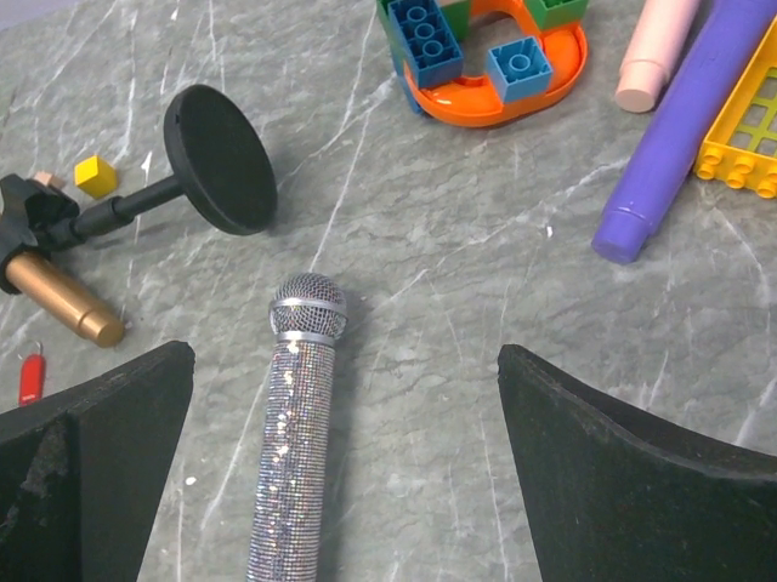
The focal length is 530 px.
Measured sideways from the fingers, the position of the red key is 272 millimetres to the left.
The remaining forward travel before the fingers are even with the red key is 148 millimetres.
